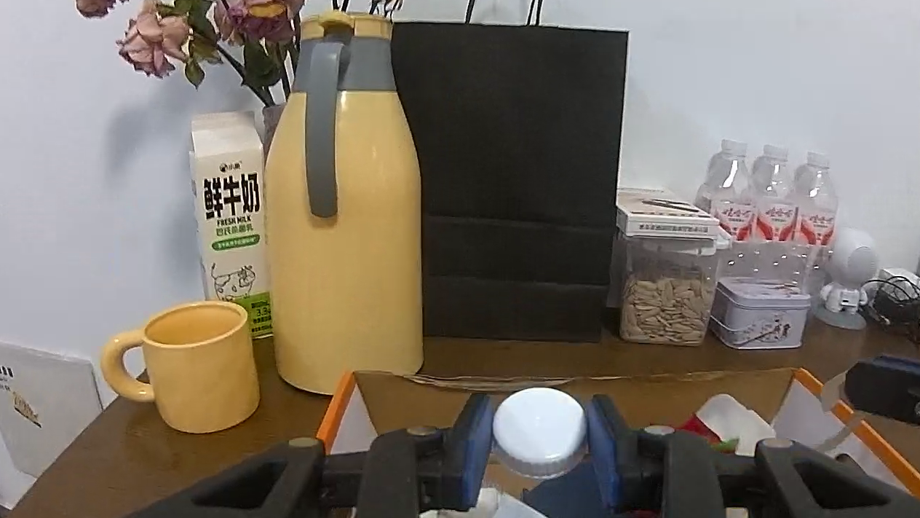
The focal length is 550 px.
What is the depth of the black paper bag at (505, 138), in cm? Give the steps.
Actual size ≈ 32.7 cm
Endpoints: (498, 337), (510, 26)
Size in pixels = √((510 − 498)² + (337 − 26)²) = 311 px
Depth = focal length × actual size / size in pixels = 550 × 32.7 / 311 = 57.8 cm
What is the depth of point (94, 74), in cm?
55.8
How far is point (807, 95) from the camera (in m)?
0.65
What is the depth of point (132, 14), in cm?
54.1
